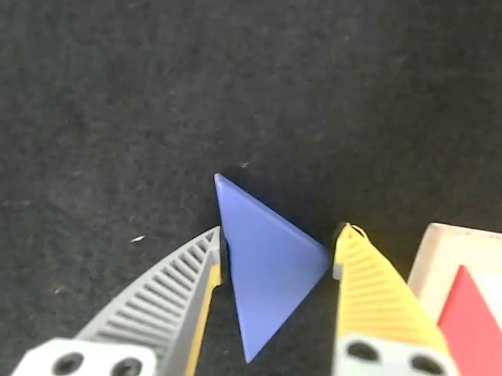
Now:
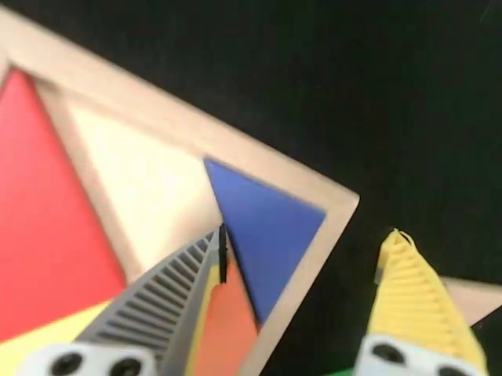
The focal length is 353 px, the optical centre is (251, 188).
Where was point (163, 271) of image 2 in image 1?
on the gripper
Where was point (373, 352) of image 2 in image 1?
on the gripper
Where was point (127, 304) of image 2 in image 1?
on the gripper
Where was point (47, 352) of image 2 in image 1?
on the gripper
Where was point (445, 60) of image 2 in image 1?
out of view
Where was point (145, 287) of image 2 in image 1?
on the gripper
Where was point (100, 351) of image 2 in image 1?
on the gripper
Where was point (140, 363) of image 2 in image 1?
on the gripper
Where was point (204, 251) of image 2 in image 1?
on the gripper
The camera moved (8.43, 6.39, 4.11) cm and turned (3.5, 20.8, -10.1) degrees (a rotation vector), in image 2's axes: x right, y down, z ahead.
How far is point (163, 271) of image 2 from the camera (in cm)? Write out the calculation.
Same point in image 1: it moves with the camera, so can't triangulate
Estimated depth ≈ 10.2 cm
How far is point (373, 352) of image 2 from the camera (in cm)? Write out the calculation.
Same point in image 1: it moves with the camera, so can't triangulate
Estimated depth ≈ 7.4 cm
